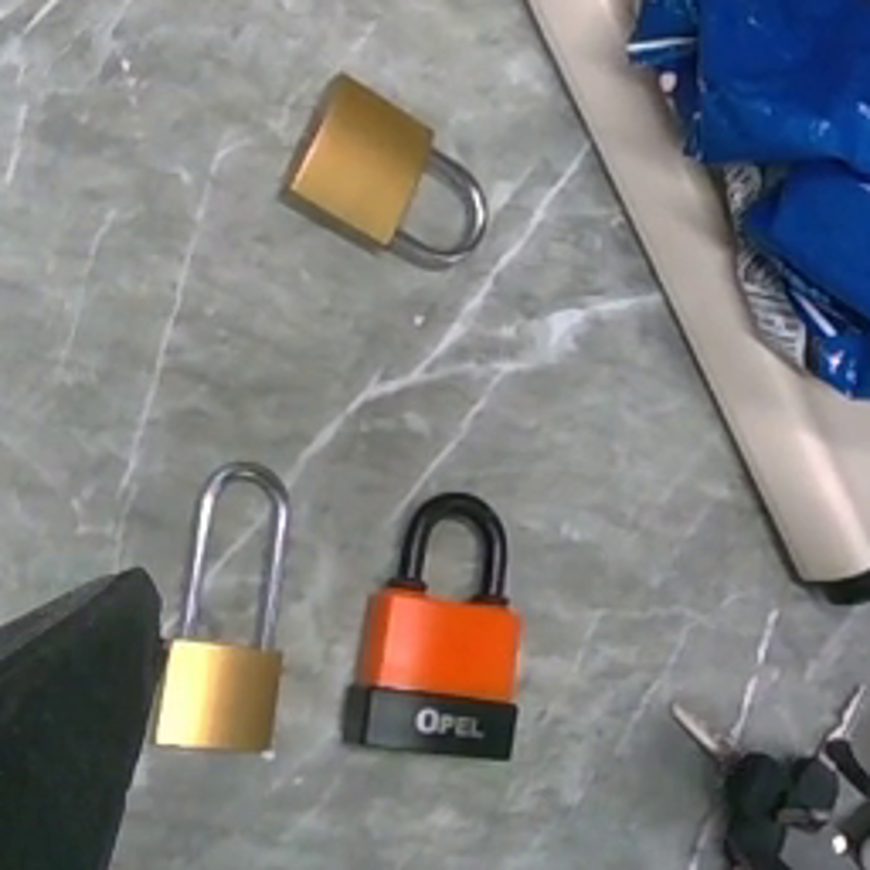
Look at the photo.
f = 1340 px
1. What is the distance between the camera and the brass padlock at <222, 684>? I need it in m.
It's about 0.335 m away.
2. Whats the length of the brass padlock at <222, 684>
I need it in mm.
Looks like 74 mm.
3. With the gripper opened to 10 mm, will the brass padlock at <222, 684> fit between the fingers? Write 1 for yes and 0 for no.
0
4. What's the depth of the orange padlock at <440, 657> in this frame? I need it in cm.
Its depth is about 35.7 cm.
